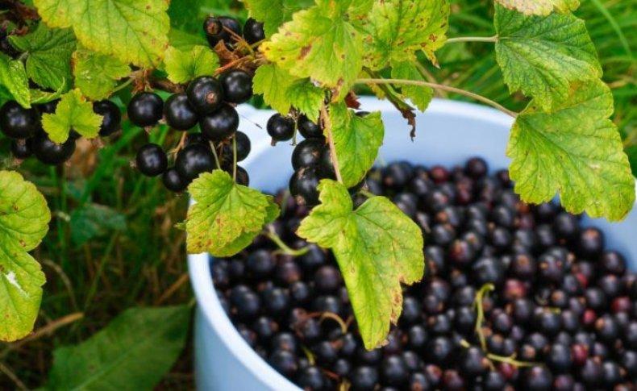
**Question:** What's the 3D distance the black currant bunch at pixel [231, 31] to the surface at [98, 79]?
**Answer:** 49 mm

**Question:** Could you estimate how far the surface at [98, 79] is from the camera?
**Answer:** 417 mm

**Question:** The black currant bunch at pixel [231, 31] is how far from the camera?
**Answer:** 439 mm

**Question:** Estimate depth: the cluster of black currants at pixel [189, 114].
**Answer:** 414 mm

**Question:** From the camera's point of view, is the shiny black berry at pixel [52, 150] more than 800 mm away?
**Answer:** no

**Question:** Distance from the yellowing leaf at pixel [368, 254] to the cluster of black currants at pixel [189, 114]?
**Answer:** 71 mm

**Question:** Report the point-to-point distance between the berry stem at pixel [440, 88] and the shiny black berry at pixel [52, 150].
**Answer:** 128 mm

